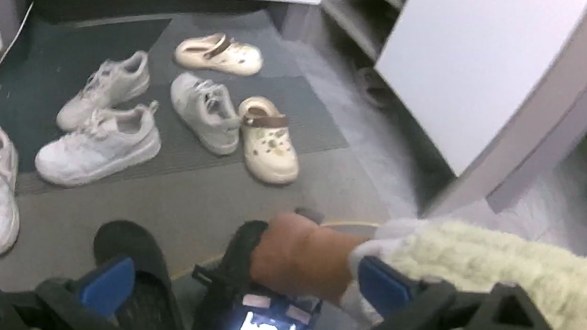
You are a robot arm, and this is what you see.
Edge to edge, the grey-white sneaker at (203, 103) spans 0.12 meters.
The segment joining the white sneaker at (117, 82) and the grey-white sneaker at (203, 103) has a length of 0.23 meters.
